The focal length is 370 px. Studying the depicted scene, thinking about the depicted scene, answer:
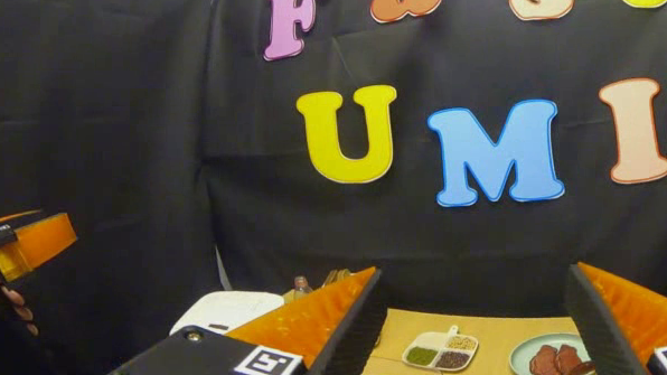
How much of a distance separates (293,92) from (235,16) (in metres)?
0.499

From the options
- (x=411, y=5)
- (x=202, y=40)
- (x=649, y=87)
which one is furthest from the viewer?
(x=202, y=40)

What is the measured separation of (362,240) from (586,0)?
3.369 feet

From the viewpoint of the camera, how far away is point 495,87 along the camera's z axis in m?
0.815

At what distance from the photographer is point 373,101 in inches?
38.67

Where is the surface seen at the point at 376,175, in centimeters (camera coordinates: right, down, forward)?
(12.2, -4.0, 101.1)

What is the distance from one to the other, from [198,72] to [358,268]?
976mm

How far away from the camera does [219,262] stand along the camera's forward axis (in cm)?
140.2

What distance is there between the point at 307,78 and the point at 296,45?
0.479ft

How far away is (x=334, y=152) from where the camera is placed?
1.066m

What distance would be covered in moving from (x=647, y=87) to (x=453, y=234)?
2.280 feet

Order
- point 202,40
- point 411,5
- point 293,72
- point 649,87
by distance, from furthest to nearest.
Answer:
point 202,40
point 293,72
point 411,5
point 649,87

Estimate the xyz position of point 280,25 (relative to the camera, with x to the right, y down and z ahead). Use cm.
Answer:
(-22.5, -60.5, 112.7)

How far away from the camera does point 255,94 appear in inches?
46.89

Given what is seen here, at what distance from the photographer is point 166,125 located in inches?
46.94

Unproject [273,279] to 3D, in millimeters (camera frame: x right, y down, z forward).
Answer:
(-245, 384, 1296)

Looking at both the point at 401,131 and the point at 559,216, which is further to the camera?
the point at 401,131

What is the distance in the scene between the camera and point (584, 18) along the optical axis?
0.658 metres

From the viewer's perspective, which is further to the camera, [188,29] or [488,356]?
[188,29]

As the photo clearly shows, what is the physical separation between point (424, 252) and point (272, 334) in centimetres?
94.1

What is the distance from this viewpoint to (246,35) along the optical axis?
3.965 ft

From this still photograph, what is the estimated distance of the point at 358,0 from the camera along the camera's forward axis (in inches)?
38.58

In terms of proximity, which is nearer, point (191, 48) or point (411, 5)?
point (411, 5)
